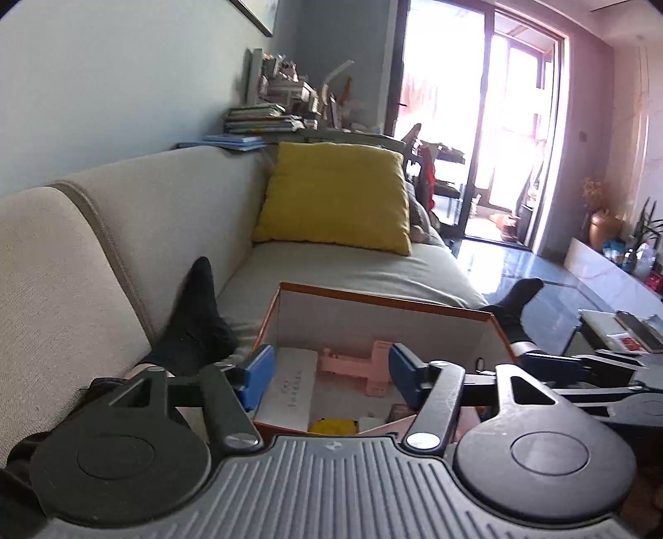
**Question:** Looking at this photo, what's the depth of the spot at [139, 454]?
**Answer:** 4.9 centimetres

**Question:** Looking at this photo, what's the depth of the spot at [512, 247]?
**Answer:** 256.6 centimetres

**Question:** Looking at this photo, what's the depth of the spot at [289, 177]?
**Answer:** 94.0 centimetres

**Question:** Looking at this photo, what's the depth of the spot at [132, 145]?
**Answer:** 59.2 centimetres

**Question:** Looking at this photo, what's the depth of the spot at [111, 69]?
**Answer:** 42.7 centimetres

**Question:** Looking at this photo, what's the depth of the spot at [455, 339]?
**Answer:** 39.4 centimetres

